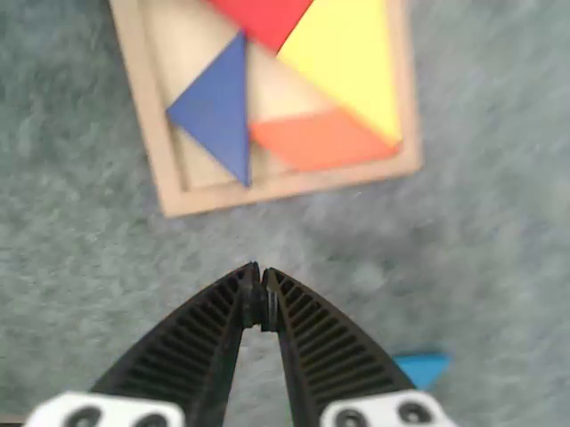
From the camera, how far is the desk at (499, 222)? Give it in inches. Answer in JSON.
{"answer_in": 8.6}
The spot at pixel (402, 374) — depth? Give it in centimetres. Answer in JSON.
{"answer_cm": 8.6}
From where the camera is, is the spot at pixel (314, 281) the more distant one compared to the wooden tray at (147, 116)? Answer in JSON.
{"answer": true}
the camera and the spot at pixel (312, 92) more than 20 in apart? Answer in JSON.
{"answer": false}
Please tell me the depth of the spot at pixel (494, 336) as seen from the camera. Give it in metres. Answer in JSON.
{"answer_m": 0.234}
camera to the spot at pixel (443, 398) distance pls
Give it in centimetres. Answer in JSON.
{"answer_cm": 23.7}
